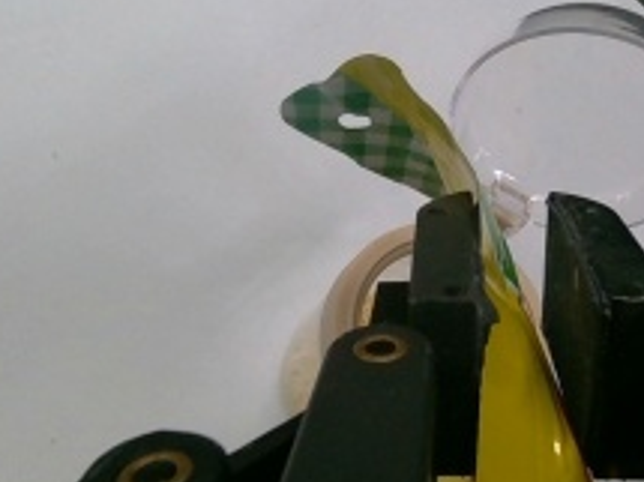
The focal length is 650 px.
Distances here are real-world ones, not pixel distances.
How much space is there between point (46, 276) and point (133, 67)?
108 mm

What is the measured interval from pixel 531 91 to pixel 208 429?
0.185 meters

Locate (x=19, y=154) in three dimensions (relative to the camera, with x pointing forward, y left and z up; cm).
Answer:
(30.3, 12.5, 3.7)

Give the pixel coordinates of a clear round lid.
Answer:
(588, 115)

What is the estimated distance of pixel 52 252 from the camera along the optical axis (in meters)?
0.291

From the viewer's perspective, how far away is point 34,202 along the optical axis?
0.296 meters

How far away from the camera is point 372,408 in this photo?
65 millimetres

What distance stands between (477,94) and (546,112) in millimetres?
23

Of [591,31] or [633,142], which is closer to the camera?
[591,31]

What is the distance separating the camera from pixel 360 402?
0.067 meters

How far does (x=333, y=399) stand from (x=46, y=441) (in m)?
0.230

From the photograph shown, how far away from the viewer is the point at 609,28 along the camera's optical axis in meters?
0.164

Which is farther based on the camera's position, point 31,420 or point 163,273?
point 163,273

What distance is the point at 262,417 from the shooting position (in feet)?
0.928

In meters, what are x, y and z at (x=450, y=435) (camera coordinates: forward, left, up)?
(0.081, -0.016, -0.025)

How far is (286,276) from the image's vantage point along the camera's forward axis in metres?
0.307

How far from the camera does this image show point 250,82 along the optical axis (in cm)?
34.0

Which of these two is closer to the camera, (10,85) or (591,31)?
(591,31)
